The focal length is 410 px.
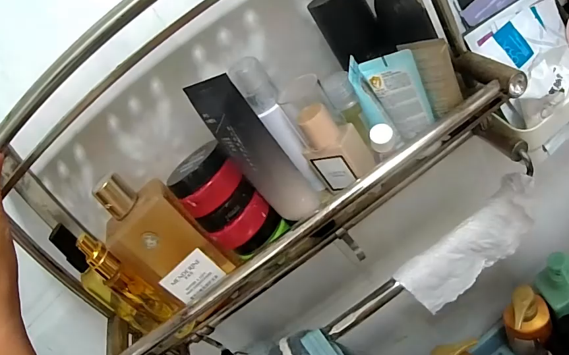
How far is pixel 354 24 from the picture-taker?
0.346 metres

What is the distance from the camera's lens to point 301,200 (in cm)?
34.1

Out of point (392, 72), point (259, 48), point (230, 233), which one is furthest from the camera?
point (259, 48)

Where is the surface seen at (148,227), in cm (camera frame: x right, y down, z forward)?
(-11.3, 4.1, 31.7)

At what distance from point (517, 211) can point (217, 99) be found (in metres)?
0.310

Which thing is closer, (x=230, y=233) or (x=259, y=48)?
(x=230, y=233)

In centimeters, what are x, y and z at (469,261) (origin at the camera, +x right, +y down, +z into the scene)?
(19.0, 9.3, 39.0)

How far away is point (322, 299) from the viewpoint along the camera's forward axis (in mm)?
572

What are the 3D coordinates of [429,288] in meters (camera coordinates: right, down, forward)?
(0.143, 0.117, 0.388)

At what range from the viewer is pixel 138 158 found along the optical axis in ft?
1.350

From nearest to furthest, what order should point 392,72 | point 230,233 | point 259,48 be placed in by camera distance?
1. point 392,72
2. point 230,233
3. point 259,48

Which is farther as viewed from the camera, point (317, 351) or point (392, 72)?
point (317, 351)

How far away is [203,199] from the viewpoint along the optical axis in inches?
12.92

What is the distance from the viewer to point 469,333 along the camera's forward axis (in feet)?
2.381

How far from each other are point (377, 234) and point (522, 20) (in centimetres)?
35.4

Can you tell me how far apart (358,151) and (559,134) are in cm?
25.9

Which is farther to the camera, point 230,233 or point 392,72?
point 230,233

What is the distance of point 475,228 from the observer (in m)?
0.373

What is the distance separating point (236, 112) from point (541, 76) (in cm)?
29.0

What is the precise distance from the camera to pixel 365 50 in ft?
1.142

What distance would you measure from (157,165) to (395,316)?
469mm

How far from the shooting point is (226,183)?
1.091 ft

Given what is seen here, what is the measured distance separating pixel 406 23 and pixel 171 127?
9.81 inches
